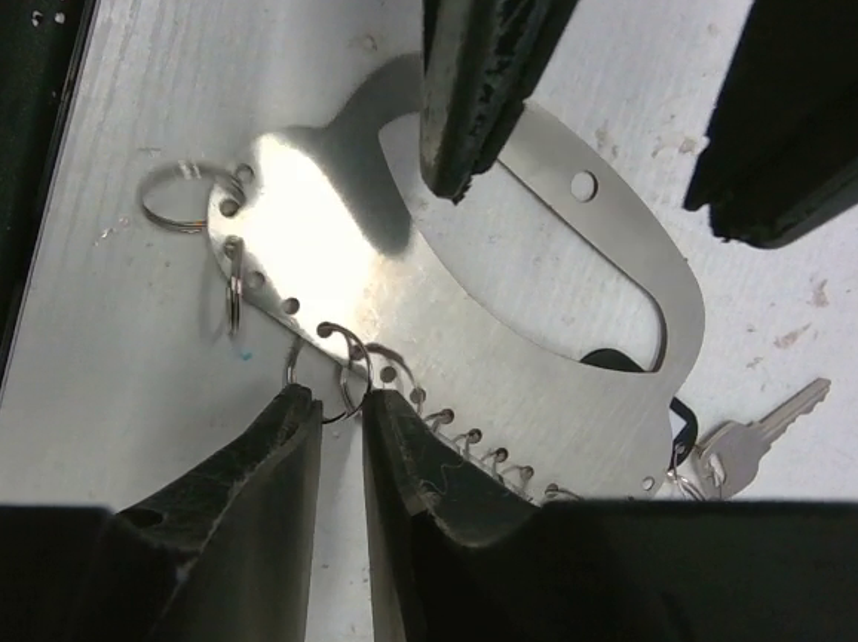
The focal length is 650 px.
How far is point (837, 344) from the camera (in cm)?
20.1
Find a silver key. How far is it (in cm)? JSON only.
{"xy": [734, 448], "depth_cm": 19.9}
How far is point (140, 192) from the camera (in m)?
0.146
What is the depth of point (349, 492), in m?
0.172
